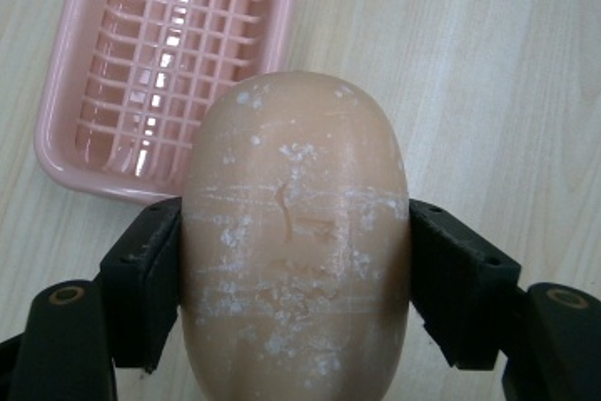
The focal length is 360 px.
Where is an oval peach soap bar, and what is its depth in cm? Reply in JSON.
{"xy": [296, 249], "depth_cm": 7.2}
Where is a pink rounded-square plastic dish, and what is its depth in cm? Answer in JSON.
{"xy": [151, 55], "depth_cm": 15.6}
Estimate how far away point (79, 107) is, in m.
0.145
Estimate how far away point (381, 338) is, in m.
0.076
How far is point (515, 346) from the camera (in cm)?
6.7
